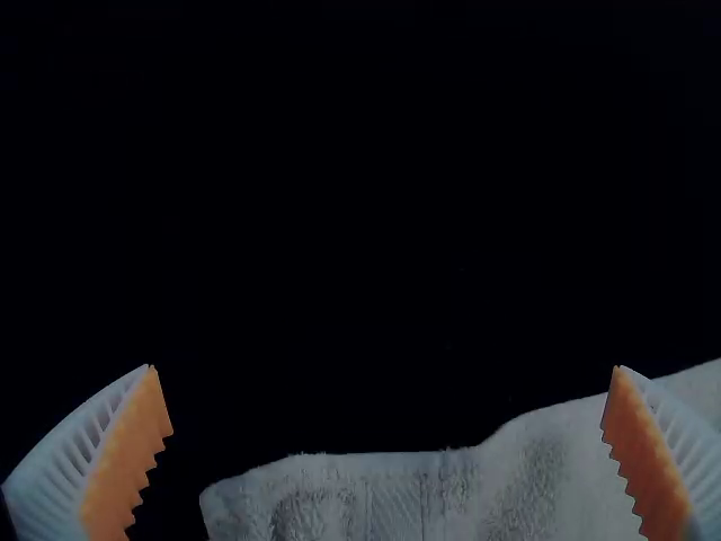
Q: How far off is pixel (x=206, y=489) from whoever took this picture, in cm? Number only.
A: 15.9
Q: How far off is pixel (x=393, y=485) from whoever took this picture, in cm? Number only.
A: 17.2
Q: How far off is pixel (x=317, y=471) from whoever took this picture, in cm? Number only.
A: 17.1
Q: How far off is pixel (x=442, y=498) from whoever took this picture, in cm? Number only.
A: 17.2
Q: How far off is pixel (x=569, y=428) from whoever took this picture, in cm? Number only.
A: 20.0
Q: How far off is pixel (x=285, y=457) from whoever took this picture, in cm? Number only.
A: 17.5
